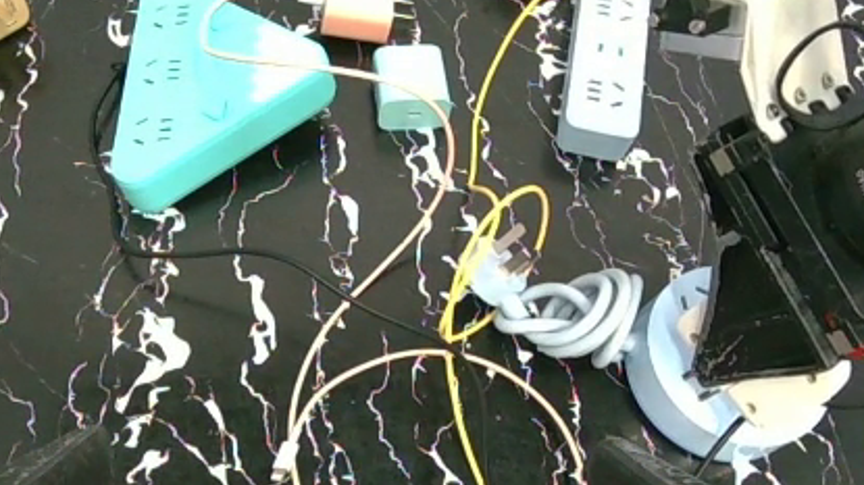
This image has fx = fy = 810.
In image pixels, stepping by dx = x of the teal triangular strip @ (207, 86) minus x of the hub moves you which way, left or right? -> left
Drag the white strip @ (611, 44) horizontally toward the nearest side edge of the frame. Which of its sides is at the back, right or left? -> left
If I exchange the positions of the white strip @ (611, 44) and the teal triangular strip @ (207, 86), which way does the teal triangular strip @ (207, 86) travel in this photo, right or left? -> right
Which way should the hub slide to reach the farther side edge of the photo, left or right? -> left
